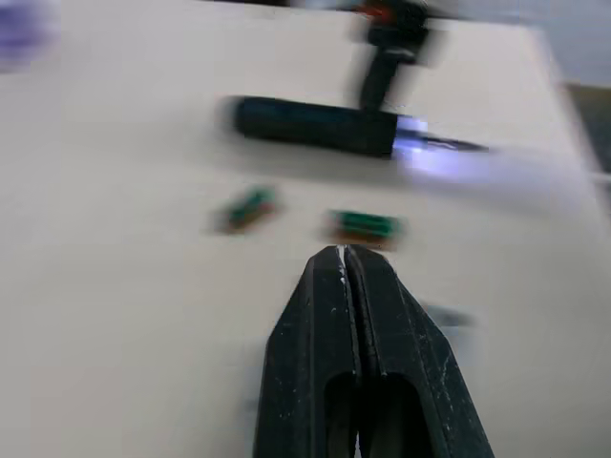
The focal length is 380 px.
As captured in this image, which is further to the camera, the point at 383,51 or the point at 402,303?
the point at 383,51

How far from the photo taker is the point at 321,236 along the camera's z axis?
26.1 cm

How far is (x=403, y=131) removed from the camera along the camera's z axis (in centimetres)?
31.4

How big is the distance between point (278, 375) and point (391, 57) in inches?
11.03

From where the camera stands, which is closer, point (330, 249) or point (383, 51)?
point (330, 249)

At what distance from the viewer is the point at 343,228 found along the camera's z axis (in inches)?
10.12

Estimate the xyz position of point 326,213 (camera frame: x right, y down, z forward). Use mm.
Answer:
(15, -11, 275)

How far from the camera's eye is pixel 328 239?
25.9 cm

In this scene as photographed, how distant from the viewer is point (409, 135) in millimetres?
319

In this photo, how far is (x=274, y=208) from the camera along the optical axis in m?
0.280

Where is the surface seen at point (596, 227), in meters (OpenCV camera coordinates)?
(0.210, 0.000, 0.268)

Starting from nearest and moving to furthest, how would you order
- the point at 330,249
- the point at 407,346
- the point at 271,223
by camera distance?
the point at 407,346
the point at 330,249
the point at 271,223

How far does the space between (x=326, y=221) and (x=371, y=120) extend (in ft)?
0.329

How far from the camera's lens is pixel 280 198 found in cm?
28.6

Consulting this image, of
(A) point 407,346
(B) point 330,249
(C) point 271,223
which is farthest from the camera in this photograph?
(C) point 271,223

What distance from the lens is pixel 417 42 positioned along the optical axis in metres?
0.277

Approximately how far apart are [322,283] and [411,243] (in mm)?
196

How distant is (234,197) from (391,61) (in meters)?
0.159

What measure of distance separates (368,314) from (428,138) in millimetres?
305

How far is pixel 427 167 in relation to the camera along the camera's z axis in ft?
1.019

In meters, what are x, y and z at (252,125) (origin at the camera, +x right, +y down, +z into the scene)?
(-0.047, -0.090, 0.331)

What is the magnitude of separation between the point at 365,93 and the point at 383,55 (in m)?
0.031
